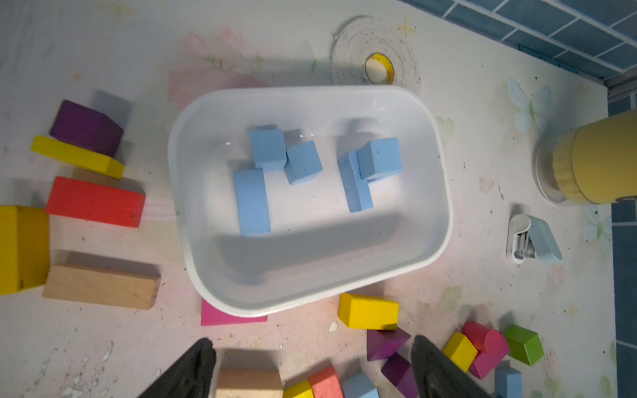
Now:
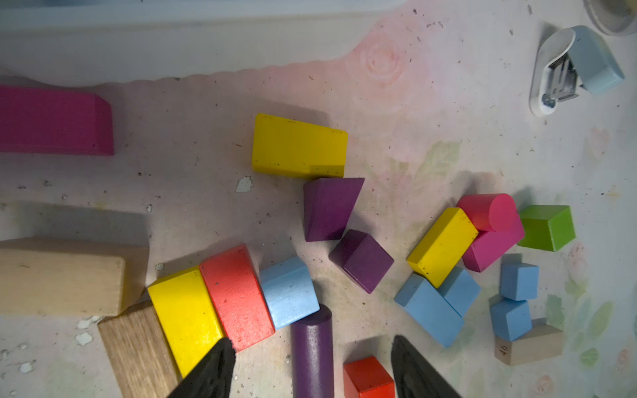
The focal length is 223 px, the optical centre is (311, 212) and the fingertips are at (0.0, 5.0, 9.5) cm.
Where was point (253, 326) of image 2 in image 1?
out of view
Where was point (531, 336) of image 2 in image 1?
out of view
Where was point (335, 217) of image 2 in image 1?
[388, 350]
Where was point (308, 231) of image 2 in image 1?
[370, 356]
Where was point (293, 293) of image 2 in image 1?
[364, 396]
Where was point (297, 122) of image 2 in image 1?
[372, 300]
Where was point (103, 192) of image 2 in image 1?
[258, 338]
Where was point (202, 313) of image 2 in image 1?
out of view
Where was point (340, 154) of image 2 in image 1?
[395, 316]
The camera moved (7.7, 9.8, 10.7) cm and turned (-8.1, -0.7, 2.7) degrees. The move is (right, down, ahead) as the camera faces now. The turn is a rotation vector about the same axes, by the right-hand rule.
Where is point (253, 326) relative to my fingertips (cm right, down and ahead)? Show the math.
Same point in image 1: out of view, so can't triangulate
Estimated depth ~ 14.4 cm
Right of the camera ~ -3.7 cm
Down from the camera ~ 6.9 cm
Offset = (right, down, depth) - fingertips = (-3.7, 6.9, 14.4) - (0.0, 5.0, 9.5) = (-3.7, 1.9, 4.9) cm
Between the fingers? no
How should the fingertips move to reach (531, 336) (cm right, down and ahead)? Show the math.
Same point in image 1: out of view, so can't triangulate
Estimated depth ~ 22.4 cm
Right of the camera ~ 22.3 cm
Down from the camera ~ 11.6 cm
Offset = (right, down, depth) - fingertips = (22.3, 11.6, 22.4) - (0.0, 5.0, 9.5) = (22.3, 6.6, 12.9) cm
Between the fingers? no
